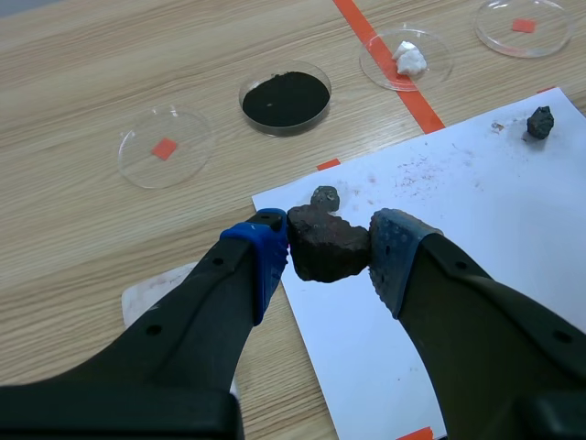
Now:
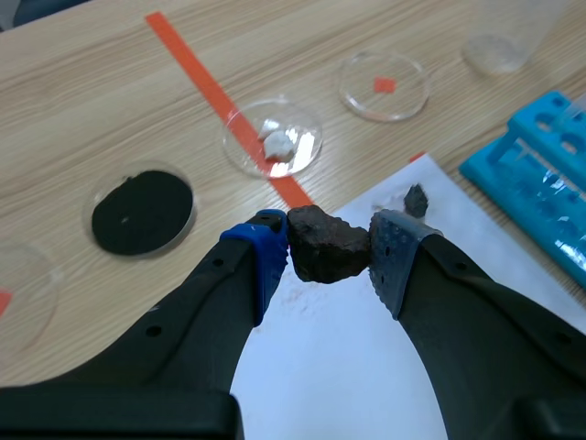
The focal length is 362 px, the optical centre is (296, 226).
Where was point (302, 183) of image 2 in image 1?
[428, 98]
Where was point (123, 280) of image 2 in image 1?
[262, 148]
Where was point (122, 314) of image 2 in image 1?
[258, 171]
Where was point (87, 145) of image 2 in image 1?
[246, 48]
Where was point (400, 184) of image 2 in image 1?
[524, 110]
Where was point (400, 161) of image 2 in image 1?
[529, 92]
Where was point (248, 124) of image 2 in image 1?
[384, 46]
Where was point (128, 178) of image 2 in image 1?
[276, 75]
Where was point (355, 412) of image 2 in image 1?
hidden
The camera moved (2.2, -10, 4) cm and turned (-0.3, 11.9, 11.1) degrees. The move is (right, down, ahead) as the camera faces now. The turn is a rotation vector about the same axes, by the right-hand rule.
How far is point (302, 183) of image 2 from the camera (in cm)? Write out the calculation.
Match in image 1: (428, 98)
Lens distortion: small
Without the rotation = (428, 98) rotated by (0.3, -11.9, -11.1) degrees = (323, 87)
Parallax in y = 87 − 183 = -96 px
Pixels from centre = 87 − 226 = -139 px
Depth = (focal length × move down − pixels from centre × move ahead) ÷ parallax = (362 × (-10) − (-139) × 4) ÷ (-96) = (-3620 − (-556)) ÷ (-96) = -3064 ÷ (-96) = 31.9 cm
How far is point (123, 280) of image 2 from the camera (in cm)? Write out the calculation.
Match in image 1: (262, 148)
Lens distortion: small
Without the rotation = (262, 148) rotated by (0.3, -11.9, -11.1) degrees = (168, 158)
Parallax in y = 158 − 280 = -122 px
Pixels from centre = 158 − 226 = -68 px
Depth = (focal length × move down − pixels from centre × move ahead) ÷ parallax = (362 × (-10) − (-68) × 4) ÷ (-122) = (-3620 − (-272)) ÷ (-122) = -3348 ÷ (-122) = 27.4 cm
